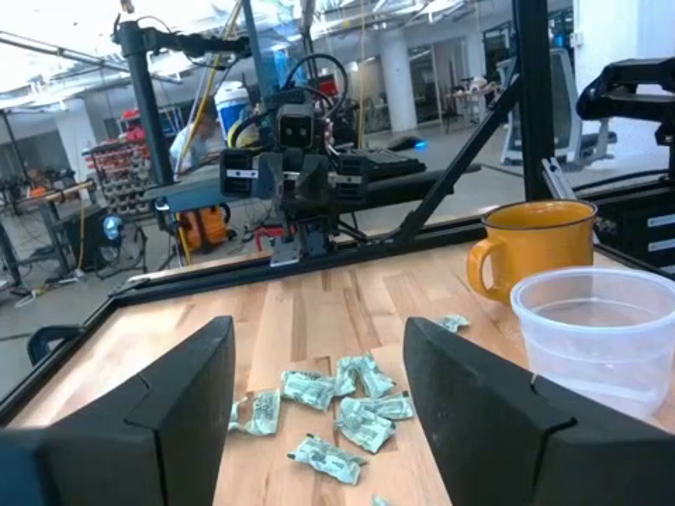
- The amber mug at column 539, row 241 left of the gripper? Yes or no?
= No.
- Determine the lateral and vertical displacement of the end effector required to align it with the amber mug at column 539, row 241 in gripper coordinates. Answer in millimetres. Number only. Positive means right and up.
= (208, -62)
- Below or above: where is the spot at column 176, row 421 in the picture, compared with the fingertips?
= Below.
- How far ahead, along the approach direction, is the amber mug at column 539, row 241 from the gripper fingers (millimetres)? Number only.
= 268
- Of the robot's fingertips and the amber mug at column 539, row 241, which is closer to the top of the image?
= The amber mug at column 539, row 241.
